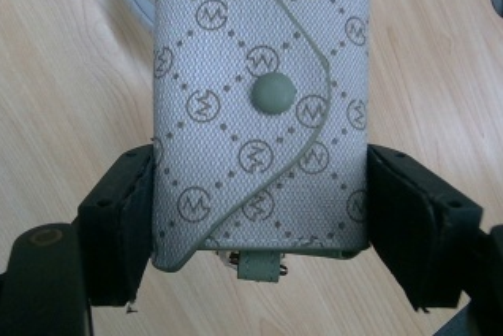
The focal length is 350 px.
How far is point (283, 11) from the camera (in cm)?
8.1
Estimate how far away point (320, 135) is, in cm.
8.1
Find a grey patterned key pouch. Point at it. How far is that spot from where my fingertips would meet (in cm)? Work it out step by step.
Where the fingertips would meet: pixel (257, 165), depth ≈ 11.2 cm
Grey patterned key pouch: pixel (260, 105), depth ≈ 7.9 cm
Ahead = object depth − fingertip depth = 7.9 − 11.2 = -3.3 cm
Right of the fingertips ≈ -0.2 cm
Down from the fingertips ≈ -1.6 cm
Distance = √(ahead² + right² + down²) = √((-3.3)² + (-0.2)² + (-1.6)²) = 3.7 cm
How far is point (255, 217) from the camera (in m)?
0.080
